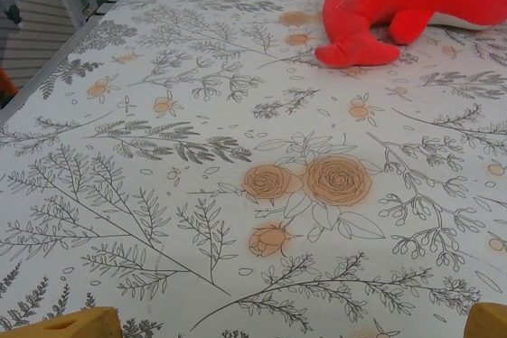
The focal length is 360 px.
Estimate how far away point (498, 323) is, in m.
0.080
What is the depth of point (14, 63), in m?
0.339
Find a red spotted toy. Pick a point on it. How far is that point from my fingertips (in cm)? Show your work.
Where the fingertips would meet: pixel (292, 323), depth: about 9.3 cm
Red spotted toy: pixel (408, 1), depth: about 28.3 cm
Forward = object depth - fingertip depth = 28.3 - 9.3 = 19.0 cm
Right of the fingertips: about 9.7 cm
Down from the fingertips: about -18.7 cm
Distance = sqrt(forward^2 + right^2 + down^2) = sqrt(19.0^2 + 9.7^2 + (-18.7)^2) = 28.4 cm
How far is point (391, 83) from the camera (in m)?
0.269
